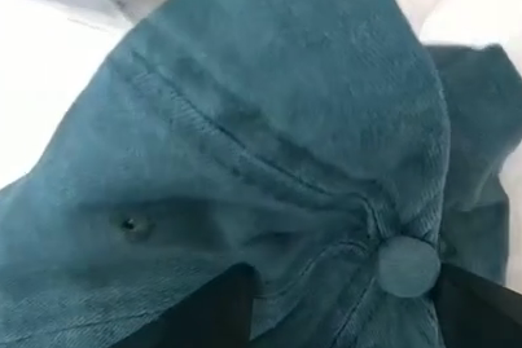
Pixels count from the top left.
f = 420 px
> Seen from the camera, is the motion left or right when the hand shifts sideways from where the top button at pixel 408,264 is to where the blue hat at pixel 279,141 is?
Left
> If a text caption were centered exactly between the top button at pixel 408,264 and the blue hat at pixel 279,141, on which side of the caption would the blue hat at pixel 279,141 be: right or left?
Left
